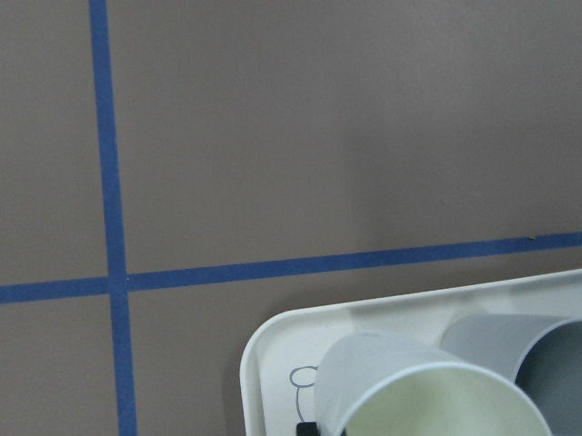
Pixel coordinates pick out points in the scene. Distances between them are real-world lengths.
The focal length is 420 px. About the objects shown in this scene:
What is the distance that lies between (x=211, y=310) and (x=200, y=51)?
6.23 inches

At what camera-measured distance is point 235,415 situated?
247mm

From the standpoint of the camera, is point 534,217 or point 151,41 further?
point 534,217

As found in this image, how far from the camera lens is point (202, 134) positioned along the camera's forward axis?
0.257 meters

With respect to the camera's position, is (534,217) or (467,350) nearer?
(467,350)

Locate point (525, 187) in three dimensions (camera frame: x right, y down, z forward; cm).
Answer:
(16.0, -2.2, 28.8)

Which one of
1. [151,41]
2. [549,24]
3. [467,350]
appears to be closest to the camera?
[467,350]

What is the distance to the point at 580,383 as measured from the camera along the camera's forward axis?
0.222 m

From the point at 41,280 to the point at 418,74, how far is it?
26.5 cm

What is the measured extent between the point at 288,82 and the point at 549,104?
18.6 cm

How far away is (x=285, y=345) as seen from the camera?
251 mm

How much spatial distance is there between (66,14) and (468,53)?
0.258 metres

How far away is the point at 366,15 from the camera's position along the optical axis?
0.280 meters

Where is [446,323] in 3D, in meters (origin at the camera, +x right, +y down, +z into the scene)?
(0.099, 0.066, 0.269)

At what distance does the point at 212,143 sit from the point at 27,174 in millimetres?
106

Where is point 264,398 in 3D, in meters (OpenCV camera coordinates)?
(-0.016, 0.104, 0.246)

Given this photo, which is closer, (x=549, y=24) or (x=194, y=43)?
(x=194, y=43)

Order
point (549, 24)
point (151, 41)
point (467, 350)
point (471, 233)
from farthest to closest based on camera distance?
1. point (549, 24)
2. point (471, 233)
3. point (151, 41)
4. point (467, 350)

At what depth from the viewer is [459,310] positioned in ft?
0.889

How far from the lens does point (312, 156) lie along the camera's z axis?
26.7cm

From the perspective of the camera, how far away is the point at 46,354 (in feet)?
0.771

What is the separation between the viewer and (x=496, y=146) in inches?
11.32

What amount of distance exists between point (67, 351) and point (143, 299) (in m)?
0.049
